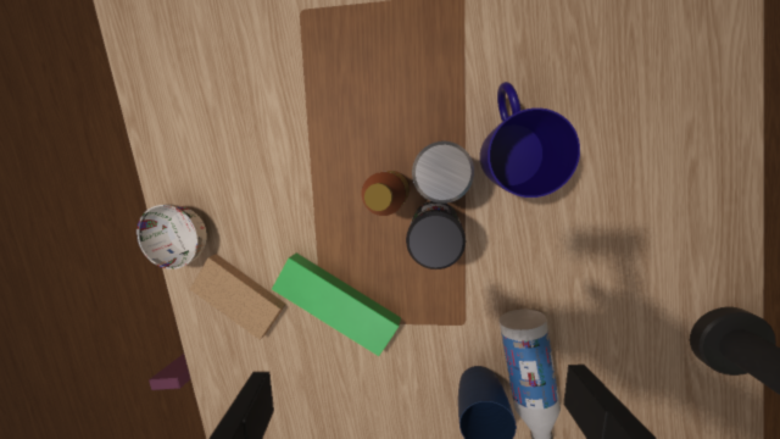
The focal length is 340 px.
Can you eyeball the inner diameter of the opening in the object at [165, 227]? 9.3 cm.
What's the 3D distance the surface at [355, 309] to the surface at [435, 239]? 19.4 cm.
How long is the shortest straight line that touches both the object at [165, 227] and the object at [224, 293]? 1.2 cm.
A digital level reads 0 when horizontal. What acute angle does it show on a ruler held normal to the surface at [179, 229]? 90 degrees.
